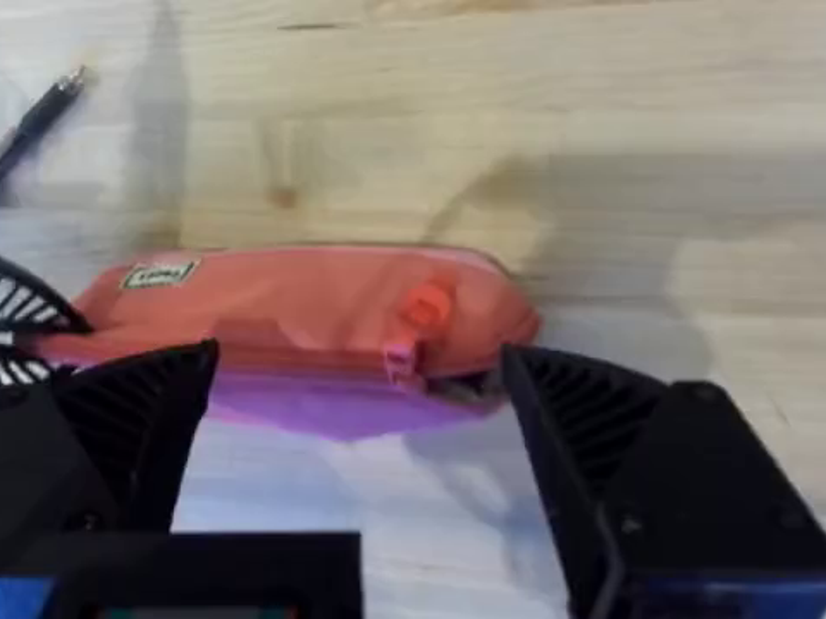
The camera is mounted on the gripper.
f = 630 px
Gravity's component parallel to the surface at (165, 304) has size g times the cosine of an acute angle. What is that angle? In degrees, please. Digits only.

33

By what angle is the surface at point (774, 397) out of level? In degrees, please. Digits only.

0

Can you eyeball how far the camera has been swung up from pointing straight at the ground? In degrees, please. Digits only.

10

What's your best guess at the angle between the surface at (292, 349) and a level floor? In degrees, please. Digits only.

28

